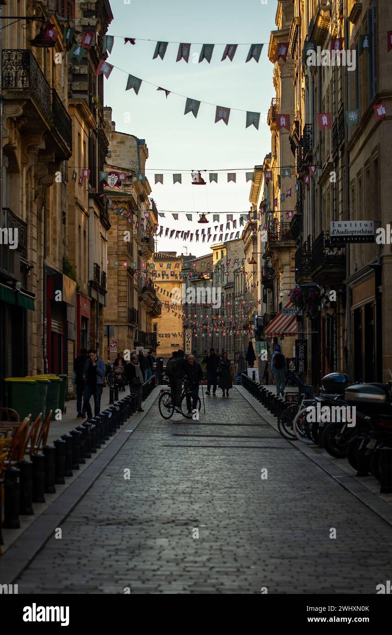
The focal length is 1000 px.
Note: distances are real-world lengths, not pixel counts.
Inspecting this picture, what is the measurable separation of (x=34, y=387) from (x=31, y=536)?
11541 millimetres

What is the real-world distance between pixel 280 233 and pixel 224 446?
4130 centimetres

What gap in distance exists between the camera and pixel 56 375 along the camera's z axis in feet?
82.9

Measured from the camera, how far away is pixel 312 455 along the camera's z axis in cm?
1612

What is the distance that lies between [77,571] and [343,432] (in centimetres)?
874

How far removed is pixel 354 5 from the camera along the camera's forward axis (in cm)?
2669

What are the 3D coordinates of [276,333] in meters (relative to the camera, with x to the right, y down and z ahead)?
(3.23, 0.64, 40.12)

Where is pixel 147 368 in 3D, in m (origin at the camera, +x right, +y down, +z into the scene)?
(-2.35, 2.47, 47.84)

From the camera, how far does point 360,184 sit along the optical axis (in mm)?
27578

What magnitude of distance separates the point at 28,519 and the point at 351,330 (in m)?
20.2

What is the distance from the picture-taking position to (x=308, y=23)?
42094 mm

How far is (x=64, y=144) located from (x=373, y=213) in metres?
8.45

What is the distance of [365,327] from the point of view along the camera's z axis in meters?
26.1

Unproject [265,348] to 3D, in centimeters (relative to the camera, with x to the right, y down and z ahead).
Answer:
(546, 241, 7769)

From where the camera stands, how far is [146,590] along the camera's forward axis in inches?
267

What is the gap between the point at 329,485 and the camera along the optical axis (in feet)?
41.4

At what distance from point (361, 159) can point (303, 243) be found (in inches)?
525

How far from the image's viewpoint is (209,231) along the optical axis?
4938 centimetres
